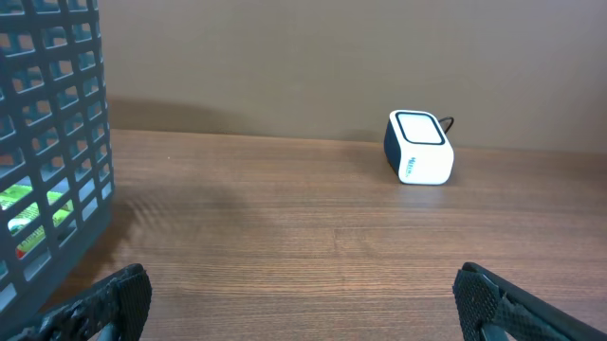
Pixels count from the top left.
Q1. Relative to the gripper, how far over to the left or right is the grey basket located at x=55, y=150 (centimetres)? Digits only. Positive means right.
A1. -20.2

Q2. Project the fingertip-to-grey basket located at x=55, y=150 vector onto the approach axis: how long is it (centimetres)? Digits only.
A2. 15.9

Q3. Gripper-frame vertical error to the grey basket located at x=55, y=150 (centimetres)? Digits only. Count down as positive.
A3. 2.1

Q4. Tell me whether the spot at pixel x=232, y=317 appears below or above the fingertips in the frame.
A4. below

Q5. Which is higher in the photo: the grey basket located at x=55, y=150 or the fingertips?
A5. the grey basket located at x=55, y=150

